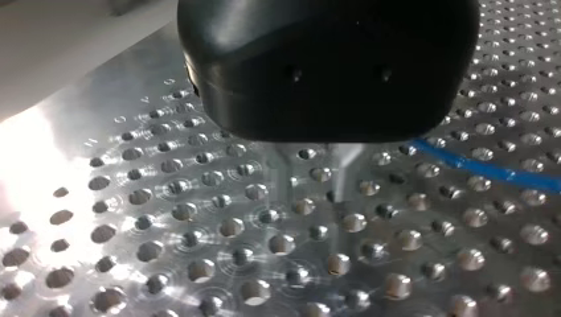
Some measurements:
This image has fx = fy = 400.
Point (466, 292) appears at a camera distance of 128 mm.
Taking depth into account, point (520, 221) and point (447, 189) are 27 mm apart.
The camera is separated from point (290, 165) by 173 mm.
From the viewpoint of this photo, point (520, 221) is 149 mm away.
Point (345, 274) is at a depth of 133 mm.
Point (447, 189) is at a depth of 162 mm.
The z-distance from the camera to point (304, 185) is 164 mm.
